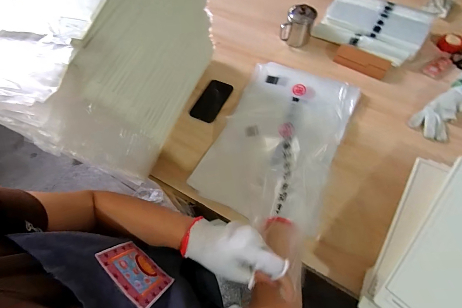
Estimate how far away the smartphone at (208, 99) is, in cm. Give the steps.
Edges: (223, 82), (198, 120)
Real span across the view ~ 13.8 cm
Span in the image = sqrt((223 - 198)**2 + (120 - 82)**2) = 45 px
Focal length ~ 250 px
Distance = focal length * real span / span in the image = 250 * 13.8 / 45 = 76.7 cm
